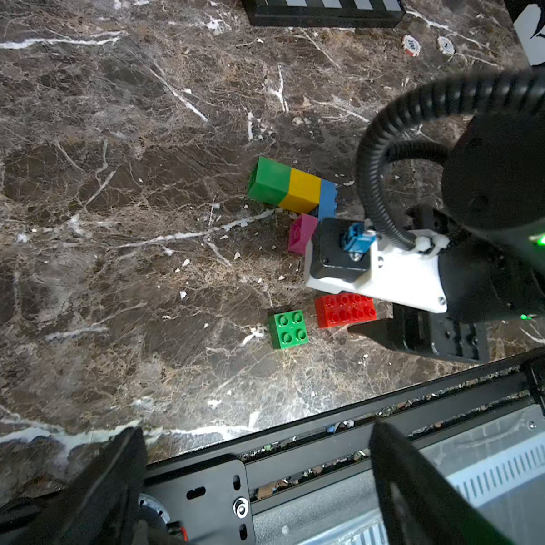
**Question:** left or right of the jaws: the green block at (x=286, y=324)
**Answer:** right

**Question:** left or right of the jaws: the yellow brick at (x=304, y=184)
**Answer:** right

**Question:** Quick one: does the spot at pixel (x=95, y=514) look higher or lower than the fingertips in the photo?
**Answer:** lower

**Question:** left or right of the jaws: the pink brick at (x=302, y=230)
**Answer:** right

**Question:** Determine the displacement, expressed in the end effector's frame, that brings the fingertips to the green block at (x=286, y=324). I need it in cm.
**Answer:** right: 3.4, then down: 9.9, then forward: 18.4

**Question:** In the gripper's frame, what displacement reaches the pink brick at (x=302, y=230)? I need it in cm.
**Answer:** right: 5.3, then down: 2.9, then forward: 24.7

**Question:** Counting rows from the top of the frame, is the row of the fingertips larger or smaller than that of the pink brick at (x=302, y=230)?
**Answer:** larger

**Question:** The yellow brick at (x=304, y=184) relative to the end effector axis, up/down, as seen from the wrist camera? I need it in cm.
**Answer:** up: 0.8

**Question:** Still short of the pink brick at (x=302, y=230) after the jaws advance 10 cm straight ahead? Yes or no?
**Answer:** yes

